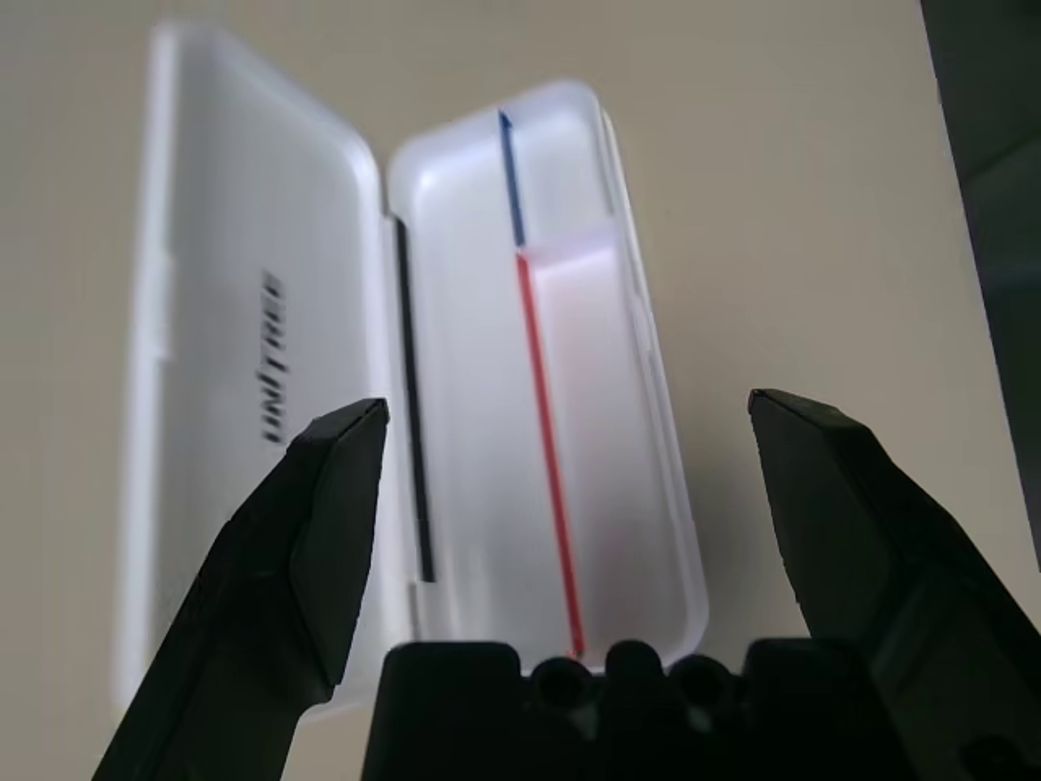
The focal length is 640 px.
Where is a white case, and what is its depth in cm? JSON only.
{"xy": [496, 318], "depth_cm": 22.6}
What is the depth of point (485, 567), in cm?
20.5
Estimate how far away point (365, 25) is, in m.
0.30
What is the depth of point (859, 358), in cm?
18.6
